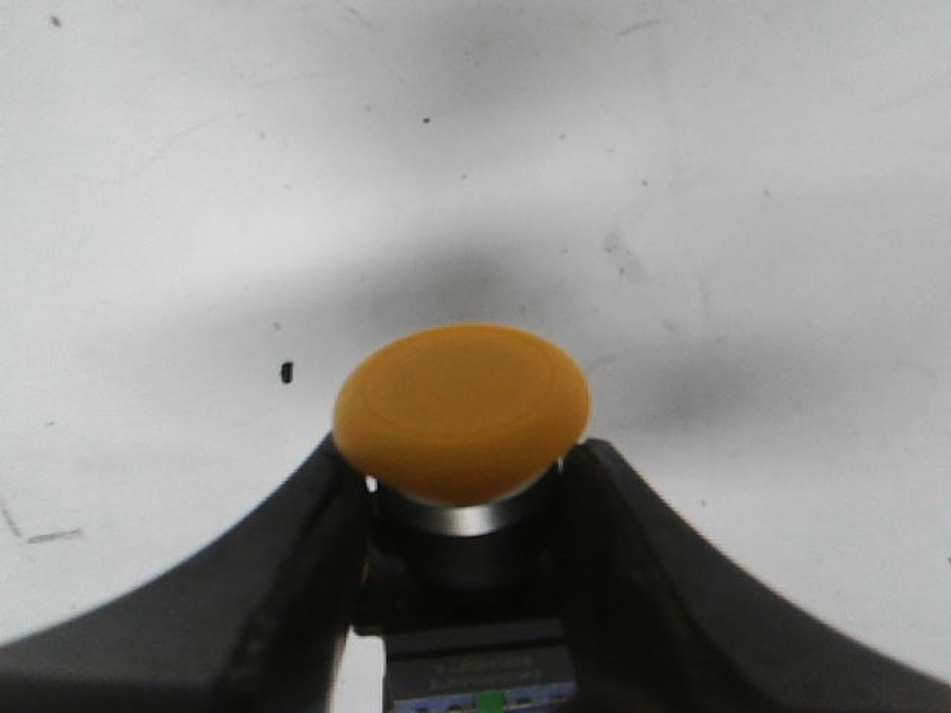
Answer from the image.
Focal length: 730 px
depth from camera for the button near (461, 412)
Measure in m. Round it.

~0.10 metres

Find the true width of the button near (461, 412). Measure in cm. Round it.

~4 centimetres

